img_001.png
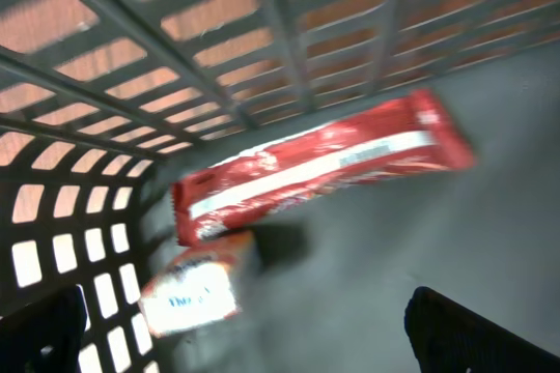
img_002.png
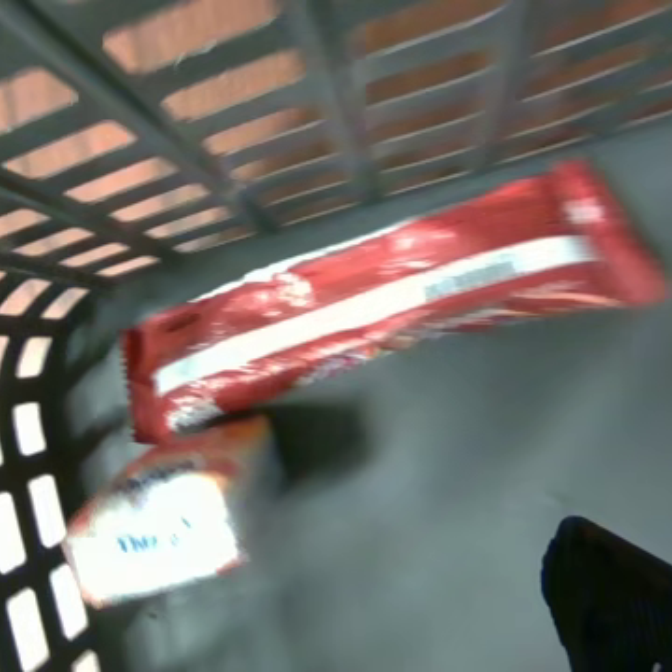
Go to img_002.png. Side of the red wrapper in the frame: right.
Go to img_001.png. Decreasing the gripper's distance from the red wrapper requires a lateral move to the right.
